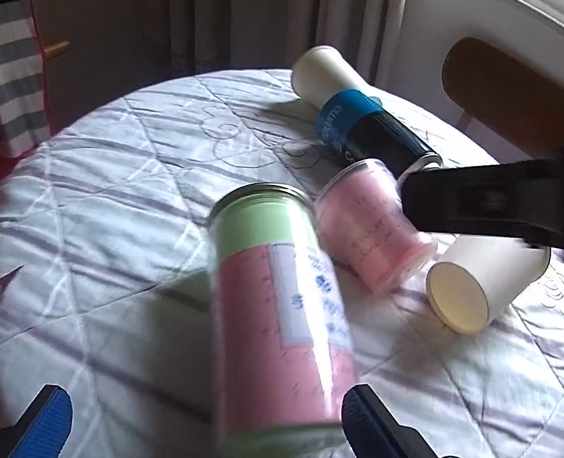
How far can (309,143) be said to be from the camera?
14.22 inches

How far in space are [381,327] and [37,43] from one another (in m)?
1.00

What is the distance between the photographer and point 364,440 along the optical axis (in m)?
0.09

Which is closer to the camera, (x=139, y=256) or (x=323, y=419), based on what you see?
(x=323, y=419)

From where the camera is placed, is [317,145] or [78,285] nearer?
[78,285]

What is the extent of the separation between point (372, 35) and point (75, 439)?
3.044ft

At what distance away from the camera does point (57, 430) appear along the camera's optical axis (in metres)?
0.08

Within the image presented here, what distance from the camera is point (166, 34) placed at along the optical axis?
3.841 ft

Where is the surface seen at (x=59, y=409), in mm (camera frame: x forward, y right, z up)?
(87, -64, -52)

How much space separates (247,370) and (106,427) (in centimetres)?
8.5

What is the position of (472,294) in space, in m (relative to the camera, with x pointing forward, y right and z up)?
(0.206, 0.117, -0.034)

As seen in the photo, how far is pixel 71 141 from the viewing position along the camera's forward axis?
320 millimetres

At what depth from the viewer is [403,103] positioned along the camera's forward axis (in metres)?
0.49

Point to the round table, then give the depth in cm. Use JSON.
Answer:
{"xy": [102, 226], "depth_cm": 25.0}

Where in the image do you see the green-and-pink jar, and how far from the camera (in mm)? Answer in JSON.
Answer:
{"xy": [277, 324], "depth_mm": 149}

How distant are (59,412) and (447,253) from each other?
0.725ft

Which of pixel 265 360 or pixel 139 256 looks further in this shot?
pixel 139 256

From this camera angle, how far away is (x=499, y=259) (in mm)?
209

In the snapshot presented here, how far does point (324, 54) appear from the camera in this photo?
0.38 metres
